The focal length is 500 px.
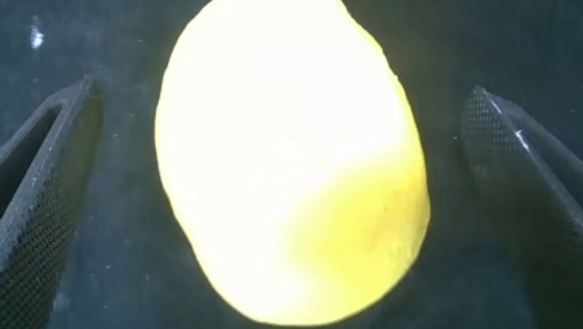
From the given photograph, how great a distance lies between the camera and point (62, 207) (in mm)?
99

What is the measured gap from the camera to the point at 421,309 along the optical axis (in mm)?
167

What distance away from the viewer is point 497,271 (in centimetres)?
16.5

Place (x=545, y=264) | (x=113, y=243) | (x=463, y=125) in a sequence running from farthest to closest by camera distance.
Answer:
1. (x=113, y=243)
2. (x=463, y=125)
3. (x=545, y=264)

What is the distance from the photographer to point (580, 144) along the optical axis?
155 millimetres

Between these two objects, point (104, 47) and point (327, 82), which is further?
point (104, 47)

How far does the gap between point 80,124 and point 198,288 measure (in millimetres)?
74

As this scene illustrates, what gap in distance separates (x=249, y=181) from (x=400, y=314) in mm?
87

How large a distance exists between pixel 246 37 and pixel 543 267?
0.074 metres

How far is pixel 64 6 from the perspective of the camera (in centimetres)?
13.7

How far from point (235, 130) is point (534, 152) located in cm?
6.1

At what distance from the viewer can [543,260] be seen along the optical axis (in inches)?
3.91

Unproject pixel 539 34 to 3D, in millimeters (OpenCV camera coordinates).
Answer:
(70, -37, 146)

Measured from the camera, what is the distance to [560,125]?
15.4 centimetres

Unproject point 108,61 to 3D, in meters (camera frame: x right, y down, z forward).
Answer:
(-0.054, -0.030, 0.141)

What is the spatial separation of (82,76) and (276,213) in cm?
7.8

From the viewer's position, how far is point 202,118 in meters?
0.106

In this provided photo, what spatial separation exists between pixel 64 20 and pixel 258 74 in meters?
0.071

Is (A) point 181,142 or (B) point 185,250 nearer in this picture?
(A) point 181,142

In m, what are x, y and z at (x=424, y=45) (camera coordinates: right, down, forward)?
(0.038, -0.034, 0.145)

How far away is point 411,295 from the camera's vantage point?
0.166 meters

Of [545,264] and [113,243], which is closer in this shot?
[545,264]

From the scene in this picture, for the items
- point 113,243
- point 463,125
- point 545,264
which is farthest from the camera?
point 113,243
